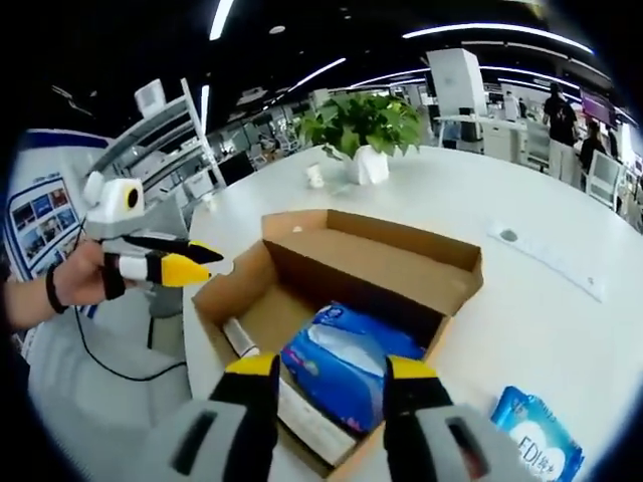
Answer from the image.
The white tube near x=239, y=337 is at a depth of 260 mm.
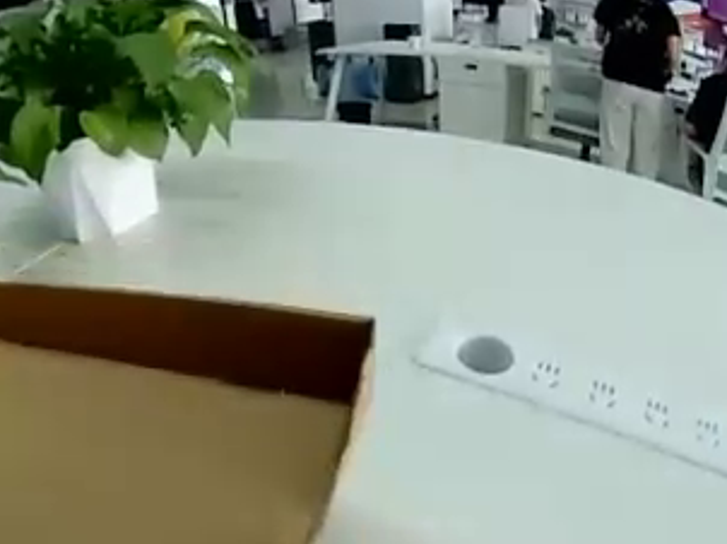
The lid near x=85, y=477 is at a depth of 151 mm.
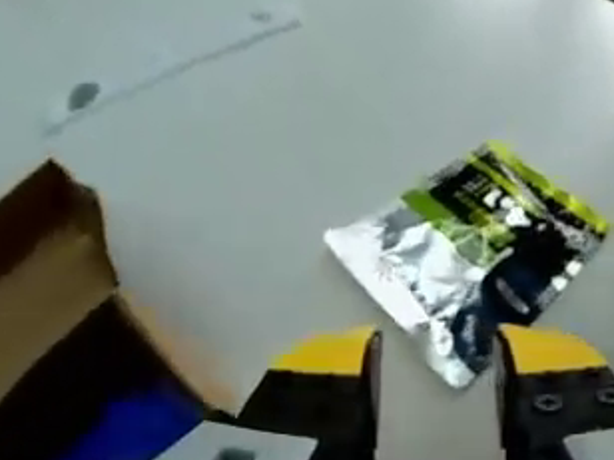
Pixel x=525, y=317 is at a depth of 221 mm.
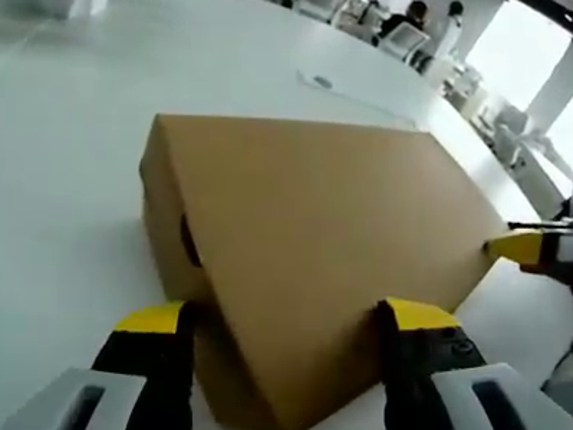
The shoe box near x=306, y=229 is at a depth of 135 mm.
